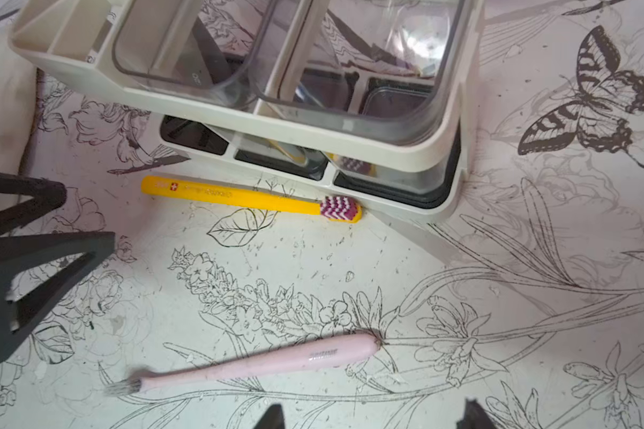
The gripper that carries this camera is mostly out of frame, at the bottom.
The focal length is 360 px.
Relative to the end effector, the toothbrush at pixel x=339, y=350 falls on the left.
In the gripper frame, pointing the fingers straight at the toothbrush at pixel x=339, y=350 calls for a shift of 0.020 metres to the left and 0.070 metres down.
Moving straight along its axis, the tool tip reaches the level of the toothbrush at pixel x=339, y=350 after 0.094 metres.
